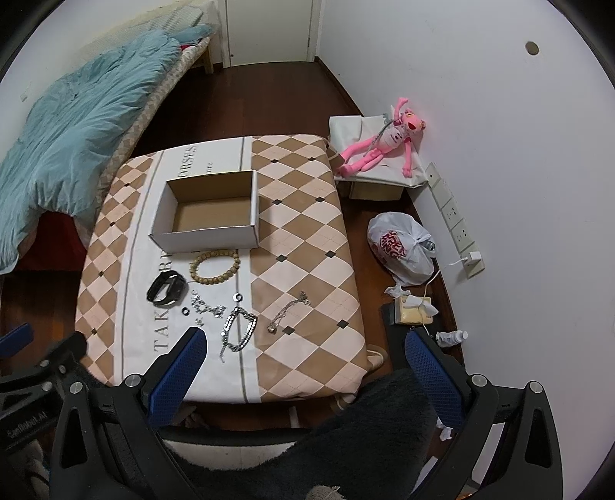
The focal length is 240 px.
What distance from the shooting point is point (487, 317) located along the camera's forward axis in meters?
0.573

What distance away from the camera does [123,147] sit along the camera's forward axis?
1.780ft

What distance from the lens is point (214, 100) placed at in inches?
55.06

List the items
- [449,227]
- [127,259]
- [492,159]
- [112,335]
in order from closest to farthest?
[112,335], [127,259], [492,159], [449,227]

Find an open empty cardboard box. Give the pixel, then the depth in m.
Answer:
(210,210), 0.429 m

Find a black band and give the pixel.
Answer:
(167, 292)

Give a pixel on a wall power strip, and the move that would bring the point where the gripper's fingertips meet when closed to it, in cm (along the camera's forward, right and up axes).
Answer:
(454,219), offset (57.3, 51.9, 18.2)

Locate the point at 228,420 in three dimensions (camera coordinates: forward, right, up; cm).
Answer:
(62.2, -25.4, -52.4)

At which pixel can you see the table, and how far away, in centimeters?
(308, 215), 43.8 centimeters

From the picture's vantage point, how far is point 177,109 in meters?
1.345

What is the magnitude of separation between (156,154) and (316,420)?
917 mm

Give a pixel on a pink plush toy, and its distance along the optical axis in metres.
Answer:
[384,142], 0.843 metres

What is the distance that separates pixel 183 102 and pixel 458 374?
2.145 metres

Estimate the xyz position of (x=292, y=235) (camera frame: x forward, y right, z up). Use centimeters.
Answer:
(41.8, -2.4, 4.6)

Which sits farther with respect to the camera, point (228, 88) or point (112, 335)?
point (228, 88)

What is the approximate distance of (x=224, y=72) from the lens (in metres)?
1.669

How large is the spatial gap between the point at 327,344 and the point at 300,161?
0.387 m

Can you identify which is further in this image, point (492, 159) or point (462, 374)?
point (492, 159)

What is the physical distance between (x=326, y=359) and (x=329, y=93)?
1.893 metres

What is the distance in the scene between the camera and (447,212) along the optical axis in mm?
733

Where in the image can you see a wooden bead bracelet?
(214, 266)

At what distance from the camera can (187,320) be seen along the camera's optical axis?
0.341 metres

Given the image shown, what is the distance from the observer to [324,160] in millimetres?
507
